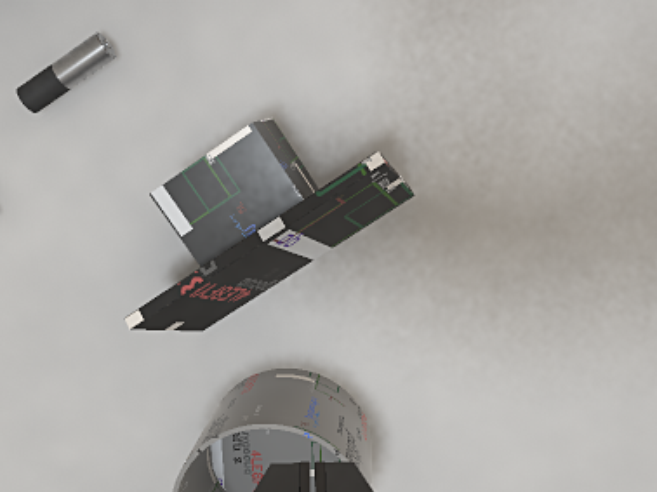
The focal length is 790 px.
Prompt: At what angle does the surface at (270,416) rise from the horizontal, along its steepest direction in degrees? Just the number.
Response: 89

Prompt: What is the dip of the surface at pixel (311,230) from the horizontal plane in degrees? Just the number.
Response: 69

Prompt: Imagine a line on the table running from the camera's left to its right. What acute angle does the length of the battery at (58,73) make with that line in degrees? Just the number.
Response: 32

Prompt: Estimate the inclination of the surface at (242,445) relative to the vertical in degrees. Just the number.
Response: 90

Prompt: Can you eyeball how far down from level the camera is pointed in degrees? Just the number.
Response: 78

